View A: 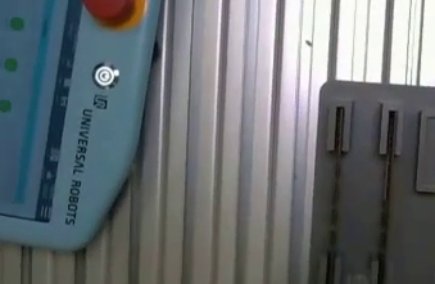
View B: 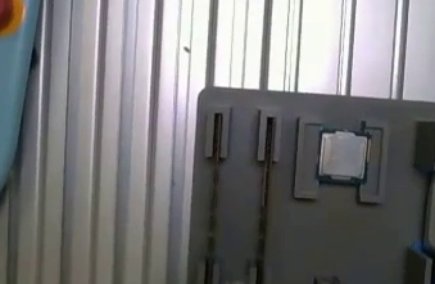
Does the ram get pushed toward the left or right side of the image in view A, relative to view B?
Right.
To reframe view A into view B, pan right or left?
Right.
